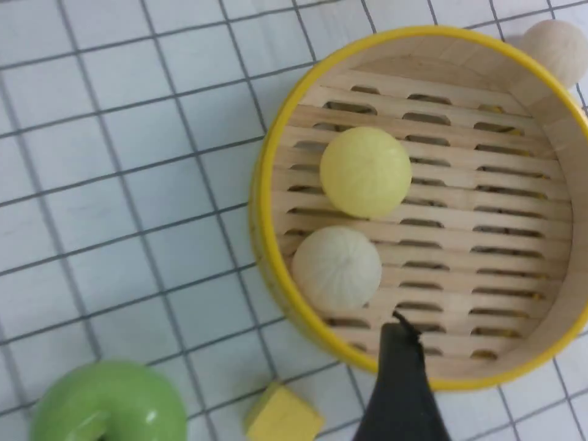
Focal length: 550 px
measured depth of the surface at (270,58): 380 mm.
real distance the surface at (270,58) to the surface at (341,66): 67 mm.
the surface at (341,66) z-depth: 333 mm.
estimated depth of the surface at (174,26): 371 mm.
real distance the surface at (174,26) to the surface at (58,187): 128 mm.
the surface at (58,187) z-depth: 351 mm.
